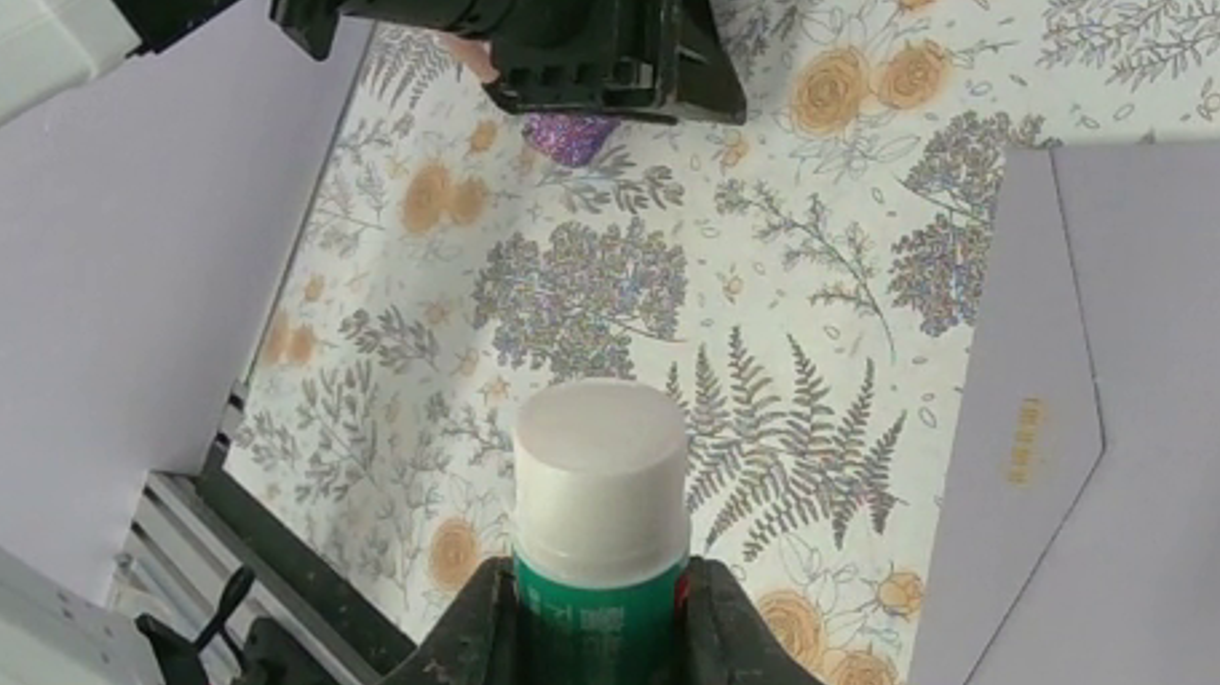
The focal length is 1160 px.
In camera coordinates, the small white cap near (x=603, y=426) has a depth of 11.8 centimetres.
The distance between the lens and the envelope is 40.0 centimetres.
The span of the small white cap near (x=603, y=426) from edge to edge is 1.7 centimetres.
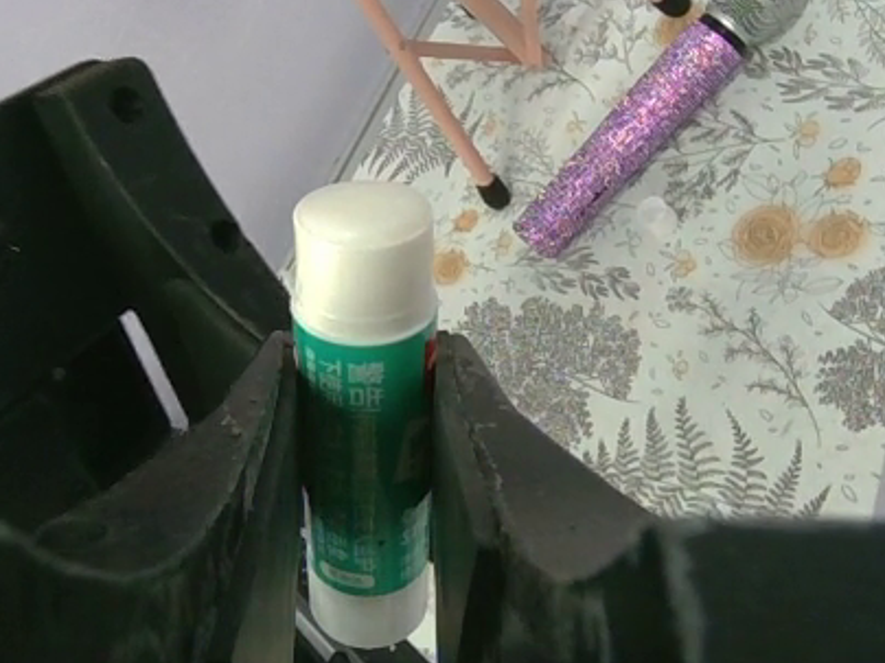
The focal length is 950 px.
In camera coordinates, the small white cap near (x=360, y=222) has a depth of 11.5 centimetres.
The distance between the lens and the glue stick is 11.6 centimetres.
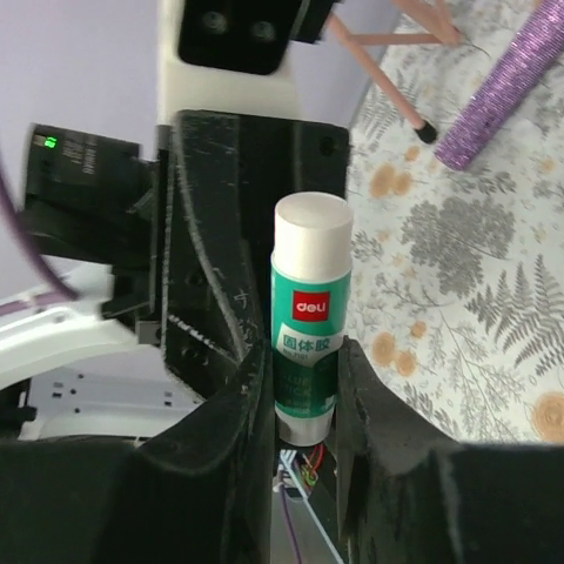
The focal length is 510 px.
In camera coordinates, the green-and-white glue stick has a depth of 10.7 centimetres.
